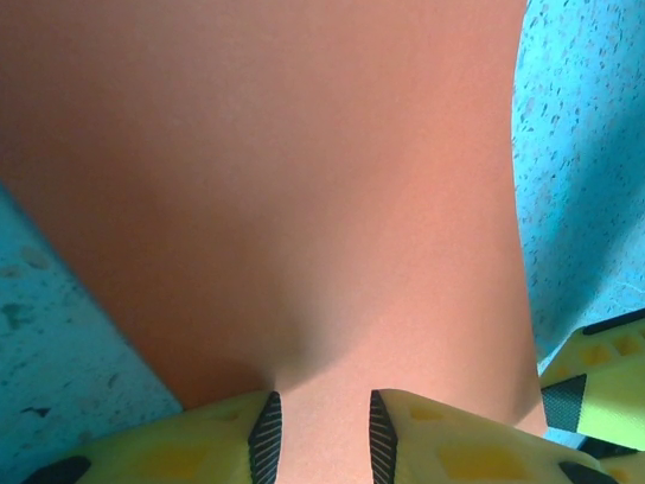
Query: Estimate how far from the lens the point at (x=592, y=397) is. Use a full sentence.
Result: Relative to the camera, the point at (x=592, y=397) sits at a depth of 17.2 centimetres.
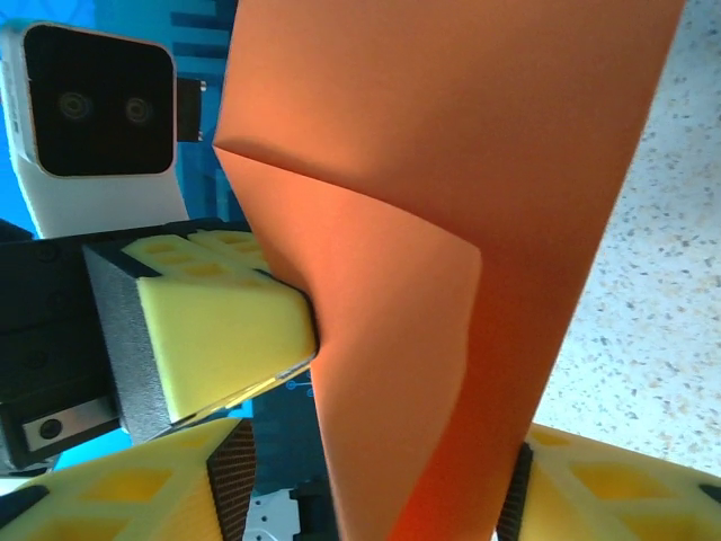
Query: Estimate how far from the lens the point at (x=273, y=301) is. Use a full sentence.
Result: Relative to the camera, the point at (x=273, y=301) sits at a depth of 9.7 centimetres.
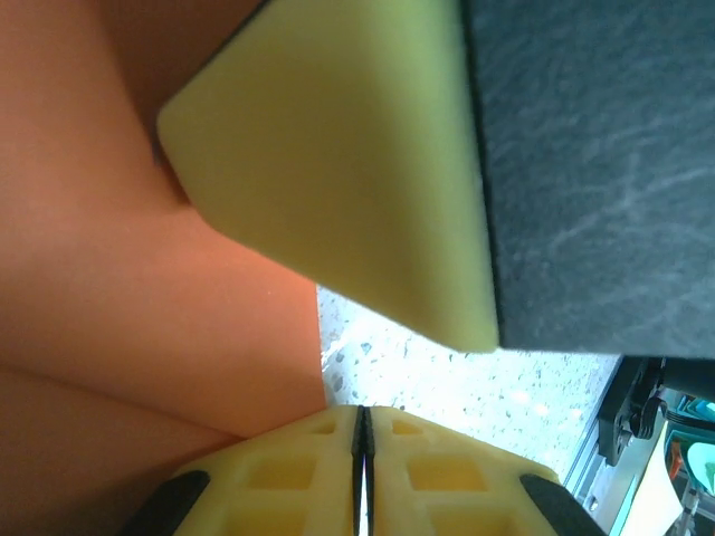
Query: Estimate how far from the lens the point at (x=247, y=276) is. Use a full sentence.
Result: Relative to the camera, the point at (x=247, y=276) sits at a depth of 6.7 centimetres.
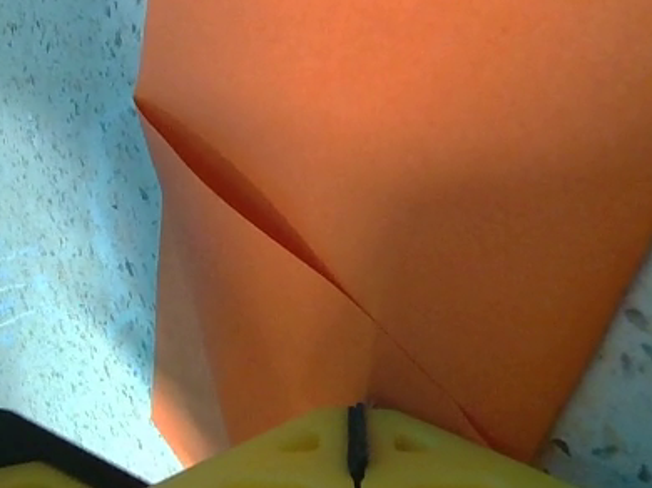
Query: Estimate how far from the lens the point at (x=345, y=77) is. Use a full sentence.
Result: Relative to the camera, the point at (x=345, y=77) sits at a depth of 8.7 centimetres.
